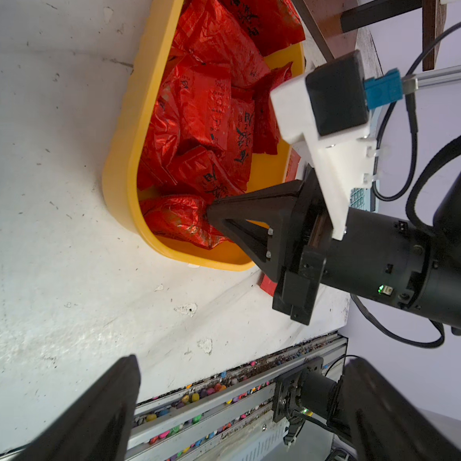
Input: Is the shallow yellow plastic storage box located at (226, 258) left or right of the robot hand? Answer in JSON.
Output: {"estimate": "left"}
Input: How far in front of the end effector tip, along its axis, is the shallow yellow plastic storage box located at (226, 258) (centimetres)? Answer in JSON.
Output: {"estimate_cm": 13.0}
